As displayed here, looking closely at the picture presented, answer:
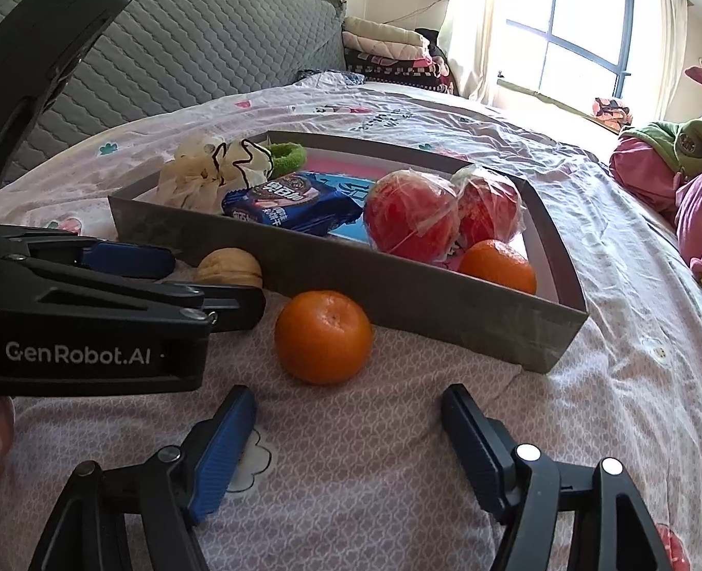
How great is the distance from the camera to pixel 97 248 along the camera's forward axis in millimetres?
121

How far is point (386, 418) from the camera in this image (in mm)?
108

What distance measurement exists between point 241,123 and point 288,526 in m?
0.520

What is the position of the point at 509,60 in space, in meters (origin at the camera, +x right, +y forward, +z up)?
(1.592, 2.308, 2.318)

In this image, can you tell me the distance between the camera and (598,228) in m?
0.295

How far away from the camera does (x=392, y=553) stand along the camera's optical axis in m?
0.070

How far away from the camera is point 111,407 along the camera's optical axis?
0.098 m

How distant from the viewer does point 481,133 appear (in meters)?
0.580

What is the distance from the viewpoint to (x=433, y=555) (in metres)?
0.069

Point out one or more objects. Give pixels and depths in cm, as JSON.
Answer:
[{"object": "orange", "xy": [323, 336], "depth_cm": 11.0}]

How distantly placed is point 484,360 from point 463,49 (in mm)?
2729

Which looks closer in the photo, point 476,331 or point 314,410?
point 314,410

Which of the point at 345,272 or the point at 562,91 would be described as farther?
the point at 562,91

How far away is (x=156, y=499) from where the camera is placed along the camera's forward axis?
0.049 m

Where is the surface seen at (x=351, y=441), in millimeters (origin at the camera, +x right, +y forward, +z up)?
(0, 101, -54)

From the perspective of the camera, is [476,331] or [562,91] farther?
[562,91]

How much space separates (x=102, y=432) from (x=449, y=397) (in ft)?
0.457

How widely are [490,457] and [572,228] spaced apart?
0.307m
